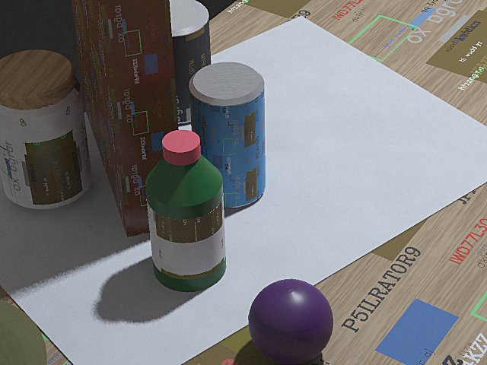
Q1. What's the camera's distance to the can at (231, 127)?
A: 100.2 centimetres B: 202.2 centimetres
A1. A: 100.2 centimetres

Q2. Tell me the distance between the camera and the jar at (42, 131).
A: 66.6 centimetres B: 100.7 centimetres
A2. B: 100.7 centimetres

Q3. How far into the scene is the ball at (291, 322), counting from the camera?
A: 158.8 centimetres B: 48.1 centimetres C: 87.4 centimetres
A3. C: 87.4 centimetres

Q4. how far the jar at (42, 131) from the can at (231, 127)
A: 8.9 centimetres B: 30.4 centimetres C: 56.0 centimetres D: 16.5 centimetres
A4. D: 16.5 centimetres

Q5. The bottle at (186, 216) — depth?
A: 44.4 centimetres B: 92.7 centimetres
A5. B: 92.7 centimetres

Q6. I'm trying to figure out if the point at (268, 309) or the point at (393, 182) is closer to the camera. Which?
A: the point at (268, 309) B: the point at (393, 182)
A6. A: the point at (268, 309)

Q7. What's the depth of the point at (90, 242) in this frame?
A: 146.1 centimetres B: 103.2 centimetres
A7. B: 103.2 centimetres

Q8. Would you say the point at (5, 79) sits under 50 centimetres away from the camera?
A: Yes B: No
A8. B: No

